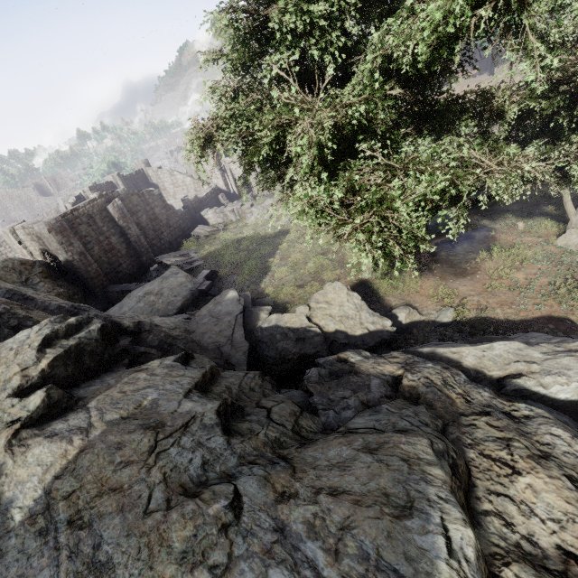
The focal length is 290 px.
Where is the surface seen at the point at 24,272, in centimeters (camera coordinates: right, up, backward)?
(-1685, 107, -1844)

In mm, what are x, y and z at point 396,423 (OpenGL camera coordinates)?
(1558, -1952, -4207)

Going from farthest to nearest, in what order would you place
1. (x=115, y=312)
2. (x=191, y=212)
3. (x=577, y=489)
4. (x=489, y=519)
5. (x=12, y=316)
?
1. (x=191, y=212)
2. (x=115, y=312)
3. (x=12, y=316)
4. (x=577, y=489)
5. (x=489, y=519)

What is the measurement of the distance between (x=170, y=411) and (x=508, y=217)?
17882 millimetres

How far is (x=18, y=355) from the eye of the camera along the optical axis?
6555 millimetres

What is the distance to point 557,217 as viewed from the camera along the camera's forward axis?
1359 cm

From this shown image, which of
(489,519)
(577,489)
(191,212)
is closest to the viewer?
(489,519)

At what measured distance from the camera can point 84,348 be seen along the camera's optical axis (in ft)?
23.5

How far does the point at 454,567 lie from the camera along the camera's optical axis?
233 cm

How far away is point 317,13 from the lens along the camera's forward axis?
271 inches

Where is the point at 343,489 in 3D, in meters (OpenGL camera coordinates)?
(0.58, -2.12, -3.04)

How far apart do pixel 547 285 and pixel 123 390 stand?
1388cm

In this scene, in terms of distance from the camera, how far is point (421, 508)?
2.73 m

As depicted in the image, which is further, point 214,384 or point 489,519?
point 214,384

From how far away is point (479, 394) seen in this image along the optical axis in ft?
17.1

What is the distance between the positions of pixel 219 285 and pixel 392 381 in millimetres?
15906

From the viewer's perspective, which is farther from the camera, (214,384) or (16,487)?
(214,384)

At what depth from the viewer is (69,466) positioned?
149 inches

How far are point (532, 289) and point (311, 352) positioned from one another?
8580mm

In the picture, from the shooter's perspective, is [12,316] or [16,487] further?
[12,316]

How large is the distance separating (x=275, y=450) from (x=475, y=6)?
8778mm

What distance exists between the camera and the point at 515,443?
13.1 ft

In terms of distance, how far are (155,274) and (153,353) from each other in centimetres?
1779
